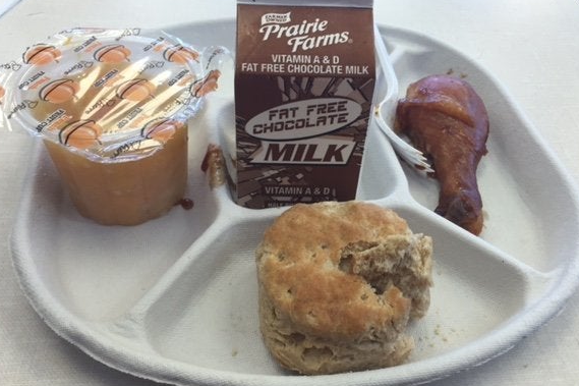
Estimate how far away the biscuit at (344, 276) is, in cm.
22.1
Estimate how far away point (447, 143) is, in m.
0.321
